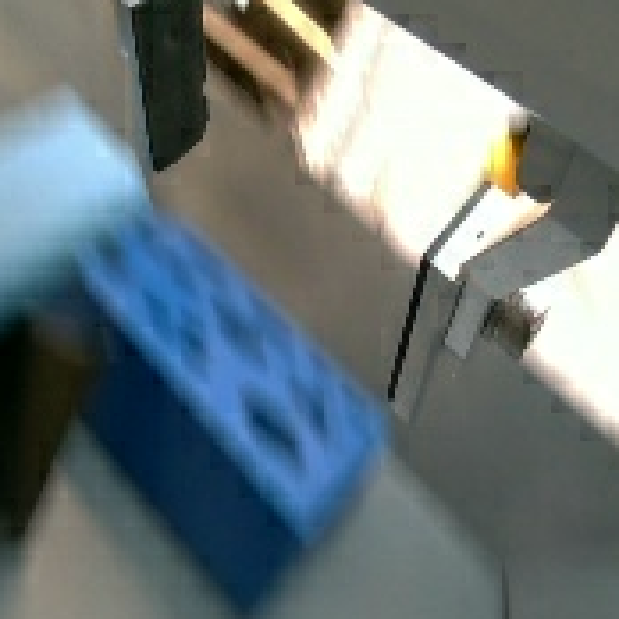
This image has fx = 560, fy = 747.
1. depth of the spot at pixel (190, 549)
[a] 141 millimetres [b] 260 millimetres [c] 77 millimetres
[b] 260 millimetres
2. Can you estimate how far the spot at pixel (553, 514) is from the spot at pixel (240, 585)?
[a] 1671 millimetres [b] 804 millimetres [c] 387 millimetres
[c] 387 millimetres
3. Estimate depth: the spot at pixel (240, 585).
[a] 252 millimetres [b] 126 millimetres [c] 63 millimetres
[a] 252 millimetres
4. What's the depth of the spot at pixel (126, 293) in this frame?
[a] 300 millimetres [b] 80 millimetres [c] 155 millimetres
[a] 300 millimetres
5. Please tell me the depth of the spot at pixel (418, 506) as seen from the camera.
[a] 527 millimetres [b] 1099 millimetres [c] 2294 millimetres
[a] 527 millimetres
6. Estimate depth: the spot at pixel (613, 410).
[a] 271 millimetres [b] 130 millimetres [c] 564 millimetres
[c] 564 millimetres
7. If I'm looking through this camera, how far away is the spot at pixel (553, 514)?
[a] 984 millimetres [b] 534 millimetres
[b] 534 millimetres
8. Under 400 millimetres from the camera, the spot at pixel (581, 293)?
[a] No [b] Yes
[a] No
